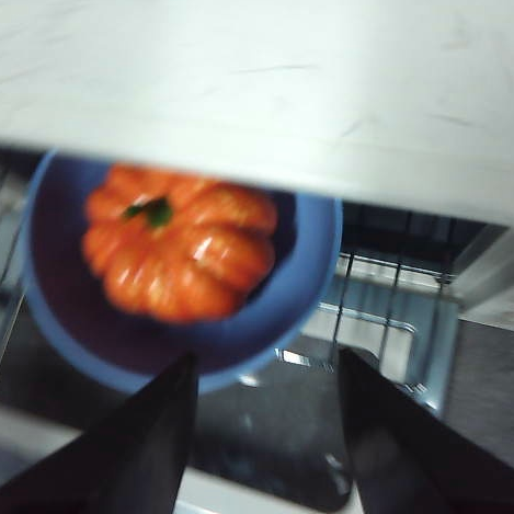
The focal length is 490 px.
The correct sideways move for the gripper to avoid the orange pumpkin is to the right.
to get centred horizontally in the frame, the blue bowl near (118, 349) needs to go right.
Toward the blue bowl near (118, 349), the orange pumpkin must move in the image in this vertical direction: down.
